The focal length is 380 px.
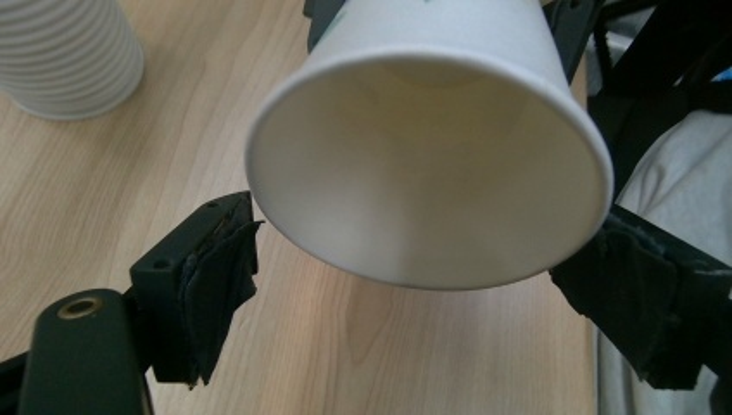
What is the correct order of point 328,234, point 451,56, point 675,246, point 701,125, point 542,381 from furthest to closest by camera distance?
point 701,125 > point 542,381 > point 328,234 > point 675,246 > point 451,56

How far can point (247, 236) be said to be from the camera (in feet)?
0.294

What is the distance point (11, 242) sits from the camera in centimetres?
17.7

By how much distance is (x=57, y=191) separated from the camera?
0.617ft

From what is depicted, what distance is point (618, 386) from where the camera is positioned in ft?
0.646

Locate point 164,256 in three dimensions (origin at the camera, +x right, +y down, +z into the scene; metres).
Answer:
(-0.037, 0.009, 0.069)

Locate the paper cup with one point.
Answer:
[429,163]

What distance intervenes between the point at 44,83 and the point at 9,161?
0.157 feet

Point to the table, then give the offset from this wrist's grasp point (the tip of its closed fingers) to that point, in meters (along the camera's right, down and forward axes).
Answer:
[104, 182], offset (-0.146, -0.015, 0.082)

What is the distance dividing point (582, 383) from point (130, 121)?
283 millimetres

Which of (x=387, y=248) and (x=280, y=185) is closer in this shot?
(x=280, y=185)

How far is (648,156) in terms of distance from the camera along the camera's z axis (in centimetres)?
25.4

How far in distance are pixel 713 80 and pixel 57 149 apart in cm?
44.3

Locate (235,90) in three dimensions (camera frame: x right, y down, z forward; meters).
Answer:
(-0.079, -0.071, 0.225)

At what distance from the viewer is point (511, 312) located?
0.668 ft

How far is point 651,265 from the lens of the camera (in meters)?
0.070

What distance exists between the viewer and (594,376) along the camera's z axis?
19.9cm

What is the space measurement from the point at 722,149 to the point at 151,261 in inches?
12.01

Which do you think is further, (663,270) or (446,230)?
(446,230)
